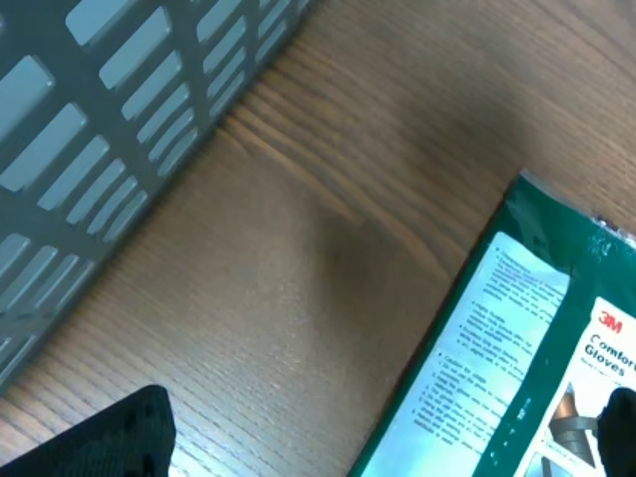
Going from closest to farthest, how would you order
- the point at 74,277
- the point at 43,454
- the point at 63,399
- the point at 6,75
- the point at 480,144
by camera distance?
the point at 43,454
the point at 6,75
the point at 74,277
the point at 63,399
the point at 480,144

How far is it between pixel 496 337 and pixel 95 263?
7.83 inches

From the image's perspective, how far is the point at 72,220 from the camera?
0.177 meters

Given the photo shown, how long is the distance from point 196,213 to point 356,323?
0.106 meters

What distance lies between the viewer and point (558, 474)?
0.797 ft

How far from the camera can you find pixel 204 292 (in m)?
0.273

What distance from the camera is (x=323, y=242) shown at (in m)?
0.281

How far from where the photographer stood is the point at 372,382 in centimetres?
26.5

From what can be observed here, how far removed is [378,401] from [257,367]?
66mm

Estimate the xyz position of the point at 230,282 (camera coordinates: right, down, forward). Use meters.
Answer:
(-0.046, 0.023, 0.274)

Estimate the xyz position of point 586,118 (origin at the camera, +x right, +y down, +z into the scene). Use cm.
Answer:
(17.6, -7.9, 30.6)

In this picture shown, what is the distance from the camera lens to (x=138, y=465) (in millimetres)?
87

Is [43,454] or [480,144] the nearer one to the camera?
[43,454]

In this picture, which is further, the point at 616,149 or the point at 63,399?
the point at 616,149

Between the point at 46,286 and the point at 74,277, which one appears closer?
the point at 46,286

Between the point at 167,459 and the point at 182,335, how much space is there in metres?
0.174

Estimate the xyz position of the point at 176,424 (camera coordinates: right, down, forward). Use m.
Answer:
(-0.070, 0.093, 0.258)

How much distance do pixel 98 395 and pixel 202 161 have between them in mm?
132

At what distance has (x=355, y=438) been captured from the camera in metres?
0.258

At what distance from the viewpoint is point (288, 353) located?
10.51 inches

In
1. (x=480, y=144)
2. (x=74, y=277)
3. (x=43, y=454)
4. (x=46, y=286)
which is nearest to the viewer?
(x=43, y=454)

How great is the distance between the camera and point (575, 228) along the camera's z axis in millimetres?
283

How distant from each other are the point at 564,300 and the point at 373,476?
14.1 centimetres
